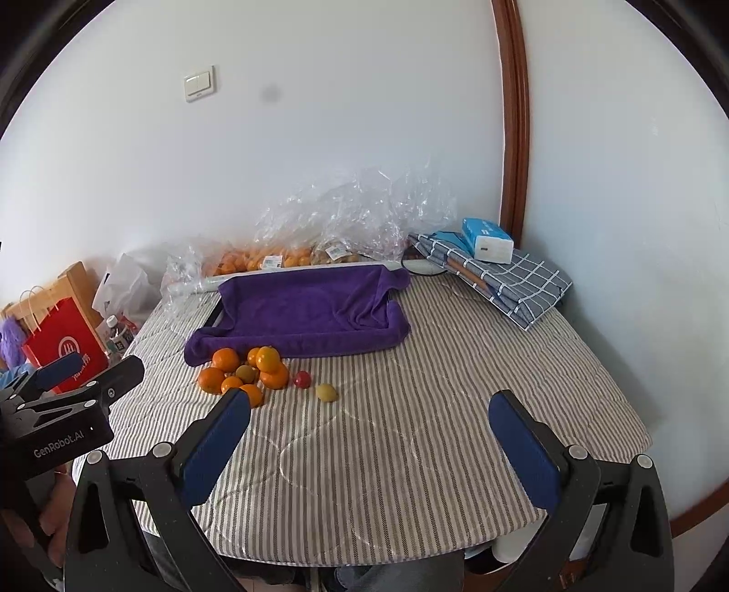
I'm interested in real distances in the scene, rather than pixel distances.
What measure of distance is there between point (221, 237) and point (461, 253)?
625 mm

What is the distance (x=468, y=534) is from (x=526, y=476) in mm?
213

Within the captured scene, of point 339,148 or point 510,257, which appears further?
point 339,148

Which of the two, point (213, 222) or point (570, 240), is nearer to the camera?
point (570, 240)

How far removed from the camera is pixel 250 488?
0.247 meters

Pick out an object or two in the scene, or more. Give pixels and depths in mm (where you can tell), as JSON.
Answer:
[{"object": "folded checked cloth", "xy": [515, 278]}, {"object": "blue-and-white tissue pack", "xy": [486, 240], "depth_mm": 539}]

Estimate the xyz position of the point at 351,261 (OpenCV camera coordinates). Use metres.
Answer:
(-0.041, -0.109, 0.626)

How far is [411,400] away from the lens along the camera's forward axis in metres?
0.342

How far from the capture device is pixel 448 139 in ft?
1.989

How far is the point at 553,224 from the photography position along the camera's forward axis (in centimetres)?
55.4

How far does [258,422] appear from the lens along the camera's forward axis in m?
0.319

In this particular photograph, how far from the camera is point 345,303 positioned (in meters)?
0.501

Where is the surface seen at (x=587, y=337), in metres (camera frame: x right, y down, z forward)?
(0.475, 0.061, 0.476)

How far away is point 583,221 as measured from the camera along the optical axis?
0.447 meters

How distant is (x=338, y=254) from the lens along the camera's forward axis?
62.2 centimetres

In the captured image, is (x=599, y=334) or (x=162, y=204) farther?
(x=162, y=204)

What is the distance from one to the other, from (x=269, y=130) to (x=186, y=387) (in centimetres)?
59.5
